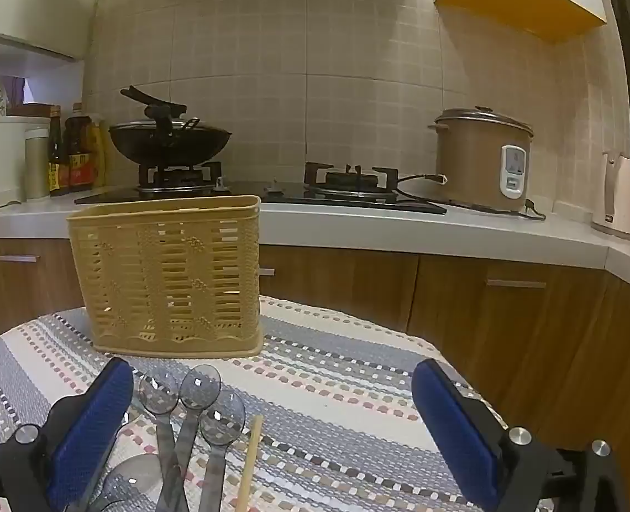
Need depth of point (x=17, y=343) from the camera.
Answer: About 27.7 centimetres from the camera.
I'd like the distance from the camera to point (x=345, y=255).
Answer: It's about 52.0 centimetres away.
Need to know the nearer one: point (x=208, y=375) or point (x=321, y=59).
Answer: Point (x=208, y=375), I think.
Given 30 centimetres, is point (x=211, y=479) nearer the camera than that? Return a boolean.
Answer: true
